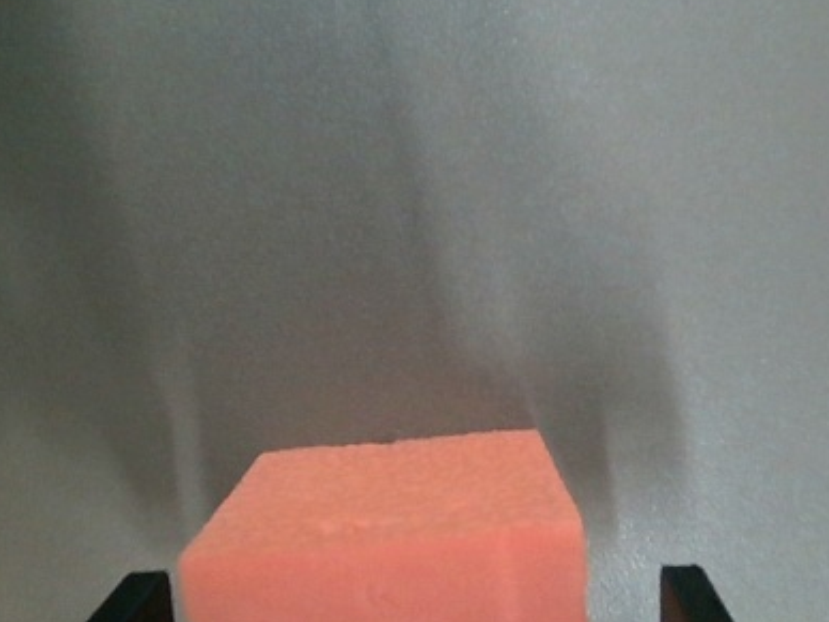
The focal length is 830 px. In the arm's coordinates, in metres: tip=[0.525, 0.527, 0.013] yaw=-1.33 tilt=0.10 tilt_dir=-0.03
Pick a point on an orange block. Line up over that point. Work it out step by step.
Orange block: at (385, 595)
Going straight down, the gripper lands at: (418, 578)
Offset right in the image ≈ -0.003 m
Offset up in the image ≈ 0.013 m (measured parallel to the ground, though from here the point appears below the landing spot)
Image right, in the arm's axes = (cos(yaw), sin(yaw)) = (cos(-1.33), sin(-1.33)) = (0.238, -0.971)
Image up, in the arm's axes = (-sin(yaw), cos(yaw)) = (0.971, 0.238)
Move = offset right × image right + offset up × image up = -0.003 × (0.238, -0.971) + 0.013 × (0.971, 0.238) = (0.012, 0.006) m
New position = tip + move = (0.525, 0.527) + (0.012, 0.006) = (0.537, 0.533) m
Length of the move = √(0.012² + 0.006²) = 0.013 m
Lined up to begin with (within 0.02 m)? 0.013 < 0.02, so yes
